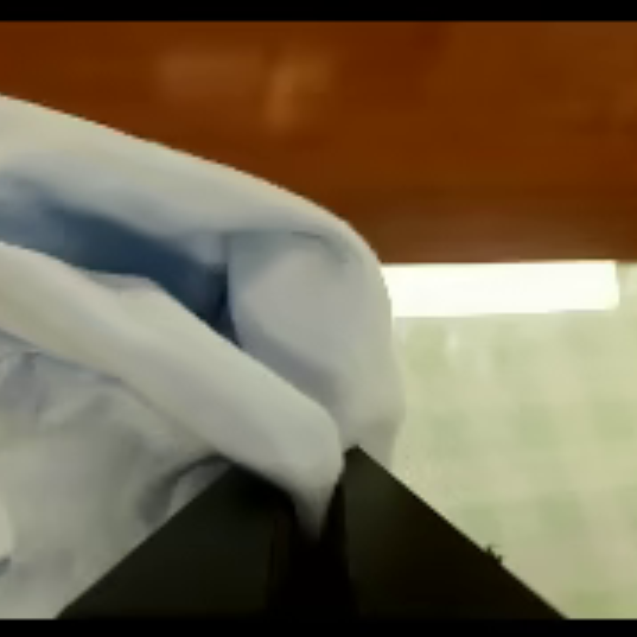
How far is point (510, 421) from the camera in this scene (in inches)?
27.40

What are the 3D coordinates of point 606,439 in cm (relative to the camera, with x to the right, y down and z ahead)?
(23.9, 10.0, 70.5)

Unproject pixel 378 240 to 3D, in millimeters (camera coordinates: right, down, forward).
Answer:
(54, -69, 759)

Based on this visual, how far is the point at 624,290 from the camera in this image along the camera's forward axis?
2.604 ft

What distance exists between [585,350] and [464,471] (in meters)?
0.17

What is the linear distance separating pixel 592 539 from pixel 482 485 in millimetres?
98

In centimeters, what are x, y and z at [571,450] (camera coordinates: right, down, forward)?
(20.5, 10.7, 69.3)

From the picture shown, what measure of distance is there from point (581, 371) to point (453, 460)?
0.15m

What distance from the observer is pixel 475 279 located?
76.1 cm

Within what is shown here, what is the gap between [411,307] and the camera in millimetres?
731

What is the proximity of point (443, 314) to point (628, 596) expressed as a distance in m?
0.27

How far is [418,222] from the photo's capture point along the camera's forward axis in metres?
0.77

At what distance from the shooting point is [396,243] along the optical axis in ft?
2.50

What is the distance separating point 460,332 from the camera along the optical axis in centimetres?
73.0

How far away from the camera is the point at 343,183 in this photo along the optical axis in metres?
0.74

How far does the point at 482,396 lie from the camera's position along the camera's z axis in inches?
27.65

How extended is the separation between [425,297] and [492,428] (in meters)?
0.13

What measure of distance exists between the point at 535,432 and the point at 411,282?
0.16m
